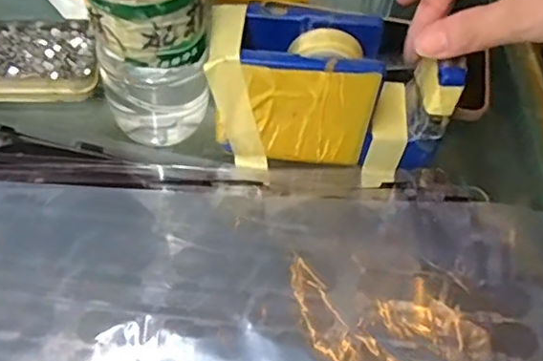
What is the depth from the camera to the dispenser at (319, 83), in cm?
33.3
